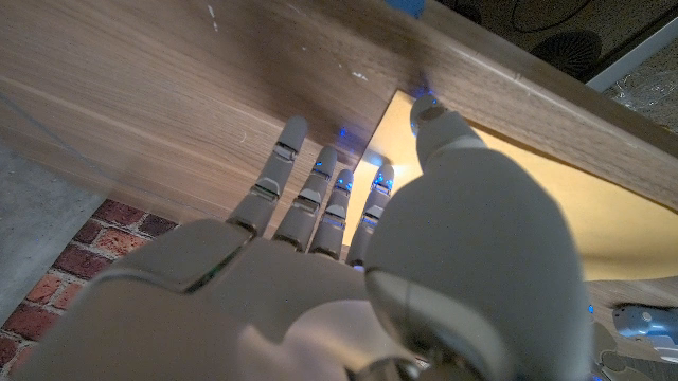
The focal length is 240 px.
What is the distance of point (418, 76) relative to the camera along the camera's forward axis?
0.126 metres

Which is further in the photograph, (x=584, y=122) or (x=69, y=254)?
(x=69, y=254)

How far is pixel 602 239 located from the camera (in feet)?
0.664

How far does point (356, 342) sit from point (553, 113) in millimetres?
146

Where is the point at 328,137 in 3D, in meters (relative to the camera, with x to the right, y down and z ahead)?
(-0.011, -0.045, 0.186)

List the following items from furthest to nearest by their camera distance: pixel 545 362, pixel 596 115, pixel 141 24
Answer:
pixel 141 24 → pixel 596 115 → pixel 545 362

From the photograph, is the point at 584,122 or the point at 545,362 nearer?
the point at 545,362

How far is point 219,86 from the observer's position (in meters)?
0.172

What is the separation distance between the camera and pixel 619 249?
0.208 m

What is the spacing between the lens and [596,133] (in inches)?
4.96

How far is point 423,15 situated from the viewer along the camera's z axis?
10.7cm

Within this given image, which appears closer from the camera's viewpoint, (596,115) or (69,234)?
(596,115)

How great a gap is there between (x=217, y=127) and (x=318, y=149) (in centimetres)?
9.8

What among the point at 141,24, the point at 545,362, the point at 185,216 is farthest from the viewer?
the point at 185,216

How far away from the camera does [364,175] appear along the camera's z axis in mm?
217

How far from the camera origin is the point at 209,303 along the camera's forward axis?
0.055 metres

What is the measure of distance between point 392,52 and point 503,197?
0.095 metres

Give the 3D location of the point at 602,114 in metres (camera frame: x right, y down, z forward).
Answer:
(0.133, -0.040, 0.121)

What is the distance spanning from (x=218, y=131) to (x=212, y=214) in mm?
333

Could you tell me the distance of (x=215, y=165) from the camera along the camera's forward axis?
0.289m

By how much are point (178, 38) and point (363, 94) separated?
12.0 centimetres

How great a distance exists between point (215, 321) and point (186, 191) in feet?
1.410

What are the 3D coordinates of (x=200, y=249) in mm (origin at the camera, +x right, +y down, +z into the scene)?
(-40, 13, 66)
